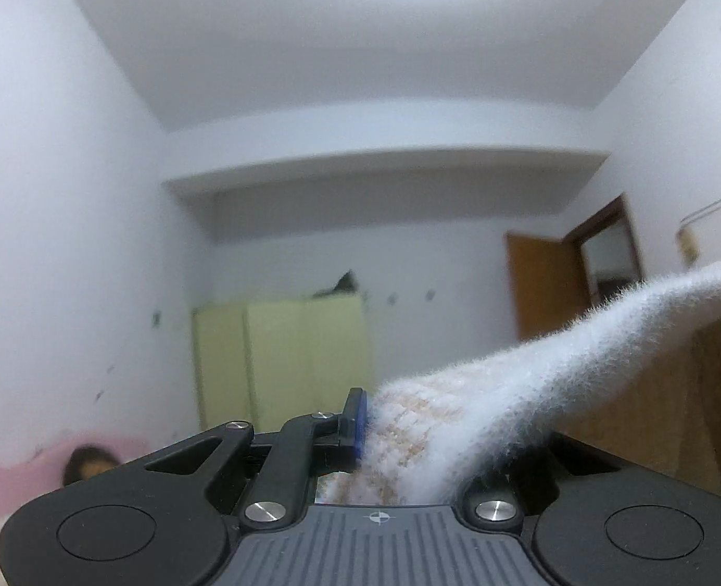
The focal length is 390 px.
From where this photo was taken, how far away is the spot at (268, 27)? ~145 cm
From where this photo was taken, how far away is the spot at (446, 264)? ~255 cm
From where this photo was taken, how far away is the spot at (127, 439)? ~127 cm
From where this photo was taken, how far away is the spot at (448, 128)? ~199 cm
From where this photo was taken, how far away is the spot at (491, 108)? ~201 cm
From where this photo was taken, how far away is the spot at (433, 229)? ~259 cm
Where along the depth axis is the spot at (661, 237), counting from the camera? ~162 cm
